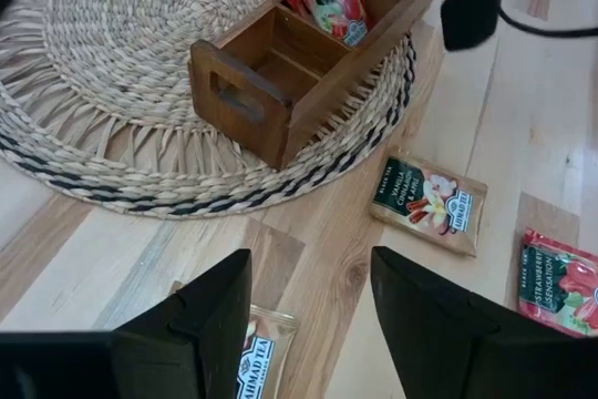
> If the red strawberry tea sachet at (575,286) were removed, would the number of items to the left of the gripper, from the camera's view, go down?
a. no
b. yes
a. no
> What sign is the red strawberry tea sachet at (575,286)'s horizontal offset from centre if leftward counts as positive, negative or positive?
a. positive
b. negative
b. negative
